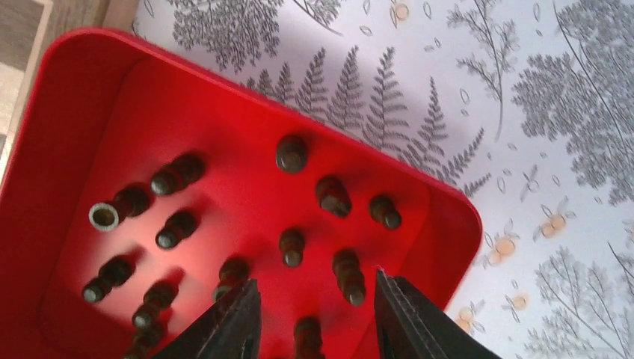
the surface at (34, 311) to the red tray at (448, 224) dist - 23.4 centimetres
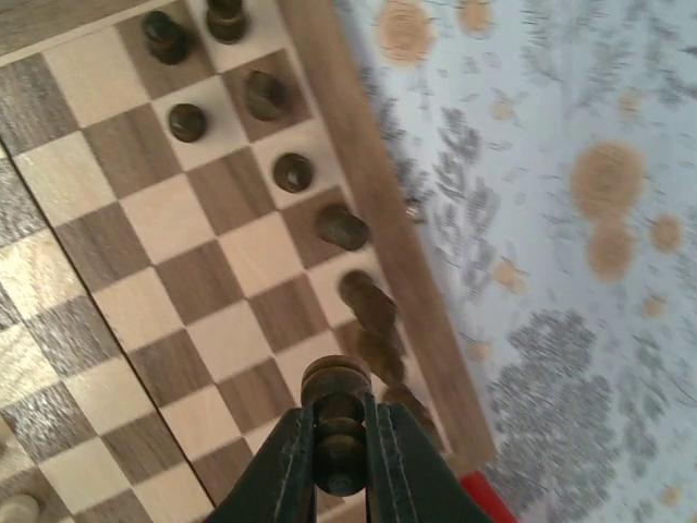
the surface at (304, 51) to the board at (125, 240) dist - 11.0 centimetres
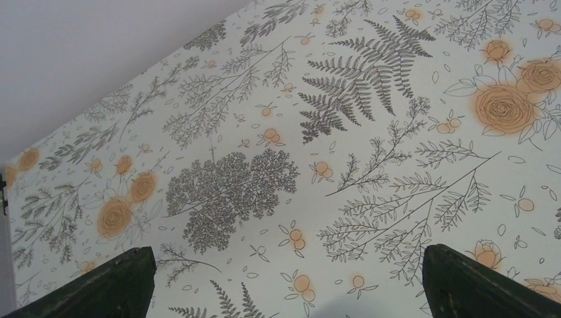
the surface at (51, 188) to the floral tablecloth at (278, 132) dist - 26.6 centimetres
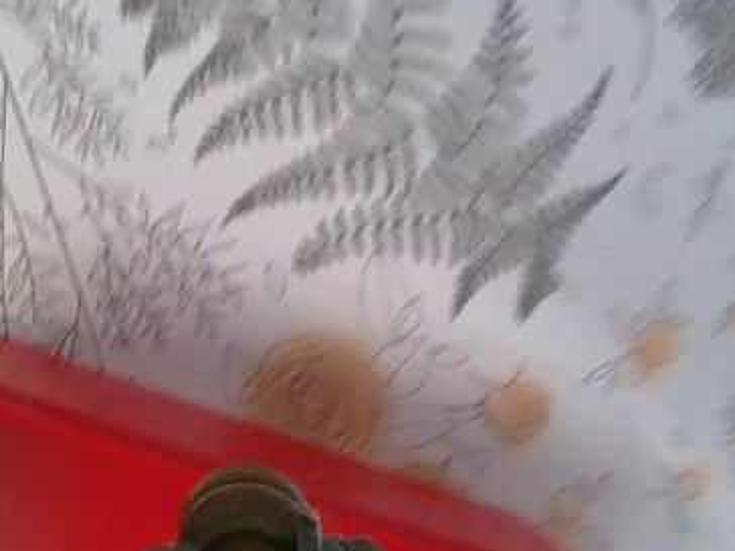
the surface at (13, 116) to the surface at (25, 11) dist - 2.6 centimetres
